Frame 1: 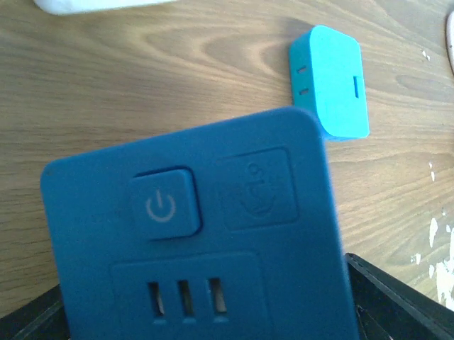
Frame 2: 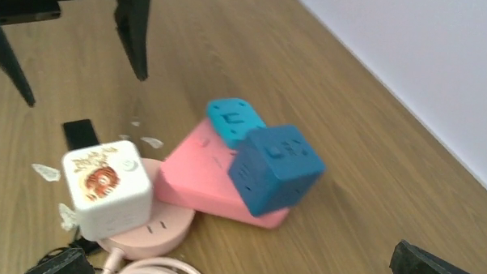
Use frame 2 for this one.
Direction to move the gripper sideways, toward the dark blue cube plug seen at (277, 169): right.
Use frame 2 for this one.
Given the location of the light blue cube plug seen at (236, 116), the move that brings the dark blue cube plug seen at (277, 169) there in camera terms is 35 mm left, 56 mm up and 96 mm forward.
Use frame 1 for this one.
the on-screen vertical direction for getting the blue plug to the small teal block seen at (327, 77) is up
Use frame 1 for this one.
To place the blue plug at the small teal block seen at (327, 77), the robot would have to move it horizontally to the right in the image.
